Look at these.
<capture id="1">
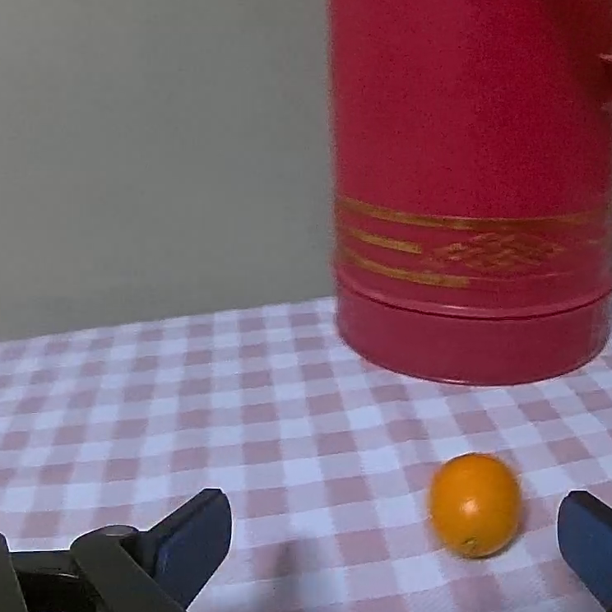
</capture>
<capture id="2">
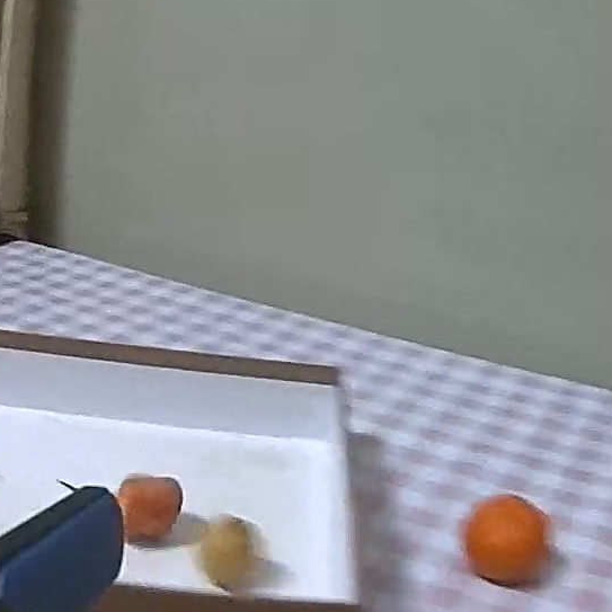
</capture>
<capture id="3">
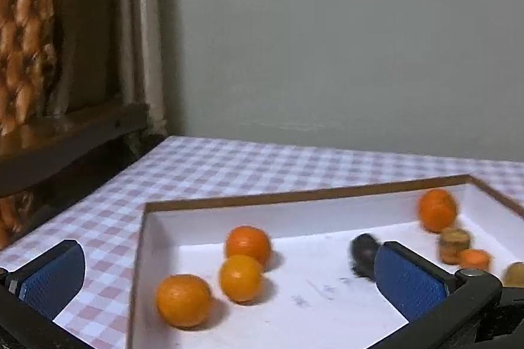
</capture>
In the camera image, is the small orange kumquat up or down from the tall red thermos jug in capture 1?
down
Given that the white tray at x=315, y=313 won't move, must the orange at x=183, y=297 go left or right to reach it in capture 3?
right
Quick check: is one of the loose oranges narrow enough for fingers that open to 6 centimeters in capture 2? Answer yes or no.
yes
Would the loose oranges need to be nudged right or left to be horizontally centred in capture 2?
left
